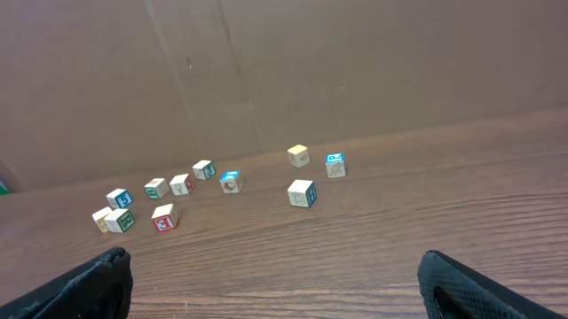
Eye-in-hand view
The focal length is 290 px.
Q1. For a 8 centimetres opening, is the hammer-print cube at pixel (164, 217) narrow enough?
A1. yes

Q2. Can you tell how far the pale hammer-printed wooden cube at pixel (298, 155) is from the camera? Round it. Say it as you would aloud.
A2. fifty-four centimetres

